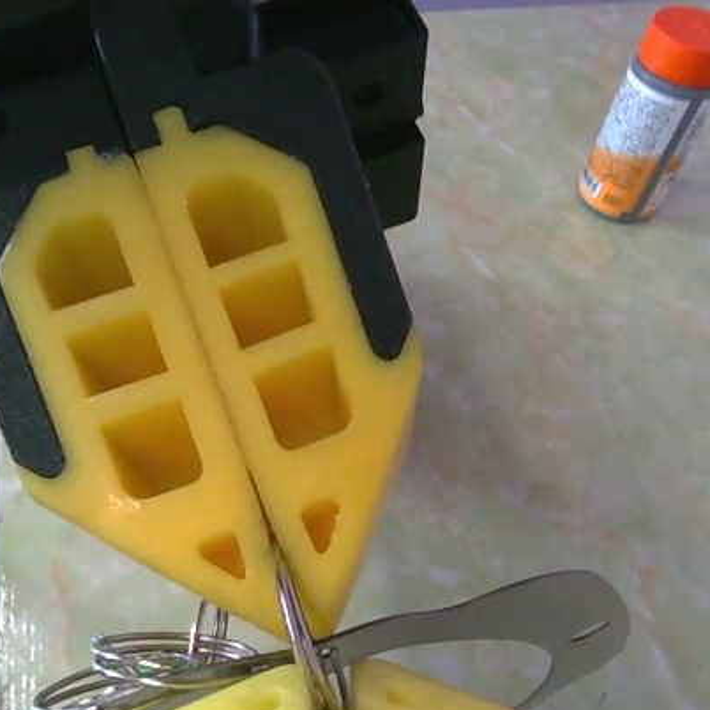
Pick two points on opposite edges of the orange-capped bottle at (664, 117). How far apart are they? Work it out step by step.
Physical size ≈ 4.9 cm
Edge pixels: (617, 93), (696, 133)
Apparent size = √((696 − 617)² + (133 − 93)²) = 89 px
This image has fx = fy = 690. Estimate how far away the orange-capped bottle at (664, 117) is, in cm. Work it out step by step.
Depth = focal length × physical size ÷ apparent size = 690 × 4.9 ÷ 89 = 38.0 cm
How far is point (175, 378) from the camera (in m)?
0.08
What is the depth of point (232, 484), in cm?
8.4
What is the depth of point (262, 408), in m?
0.08
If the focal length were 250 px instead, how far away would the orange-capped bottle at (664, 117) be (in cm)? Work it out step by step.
Depth = focal length × physical size ÷ apparent size = 250 × 4.9 ÷ 89 = 13.8 cm
